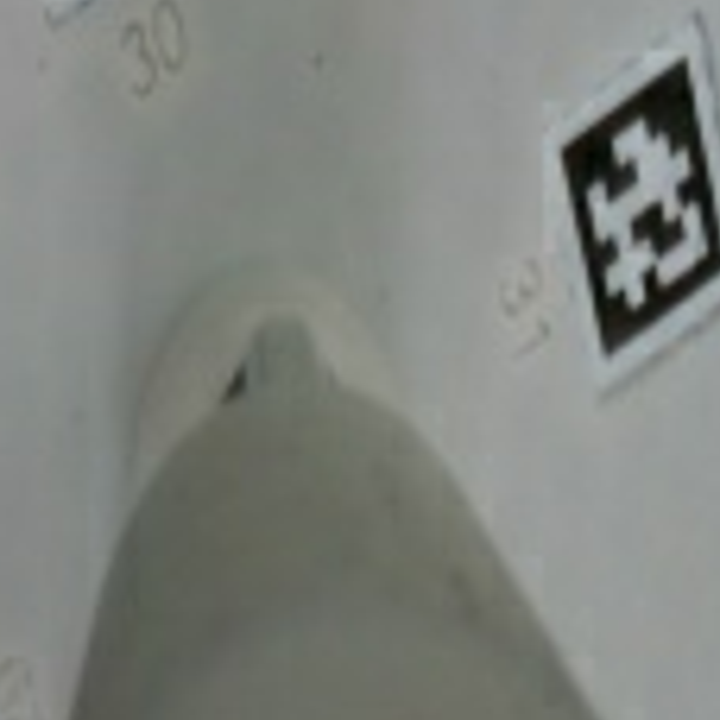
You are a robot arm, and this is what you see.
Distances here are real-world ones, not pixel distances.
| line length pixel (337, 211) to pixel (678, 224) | 52 mm. |
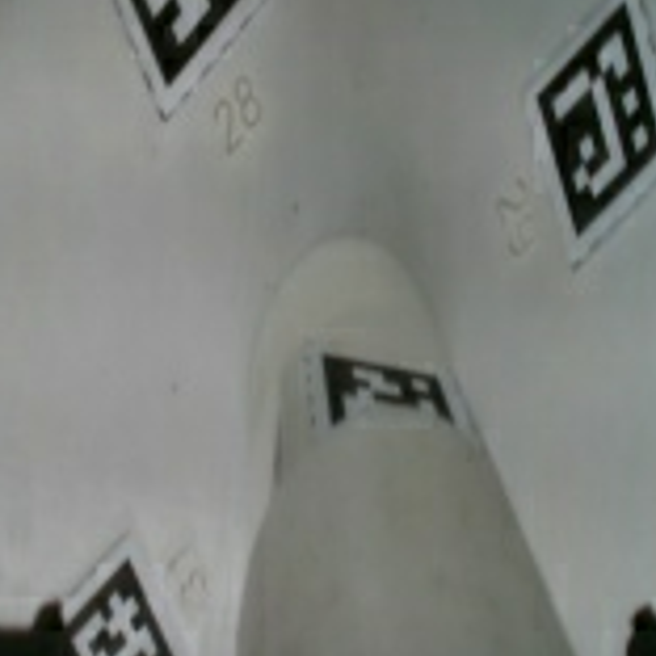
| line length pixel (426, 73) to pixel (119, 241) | 66 mm. |
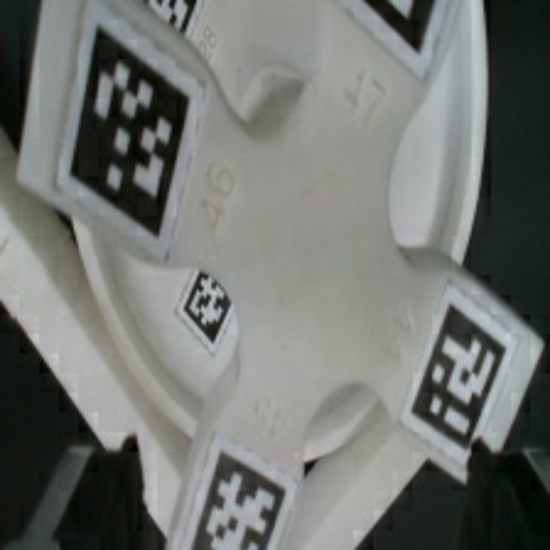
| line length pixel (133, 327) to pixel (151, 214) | 128 mm. |
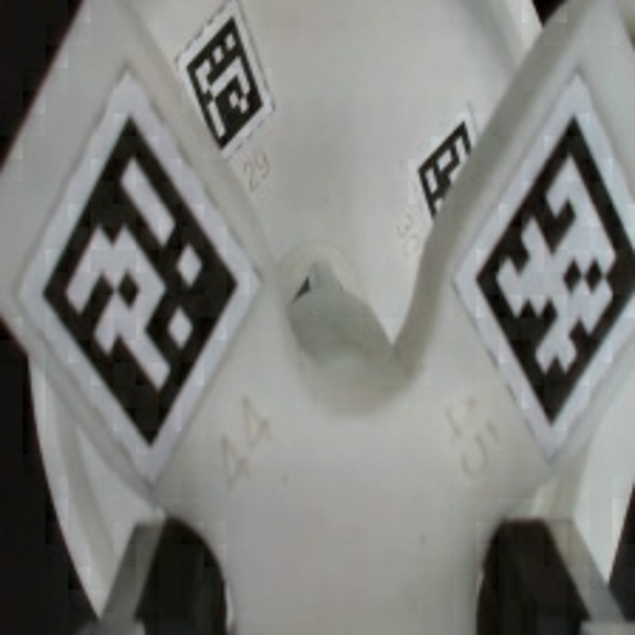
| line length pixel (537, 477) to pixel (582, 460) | 131 mm. |
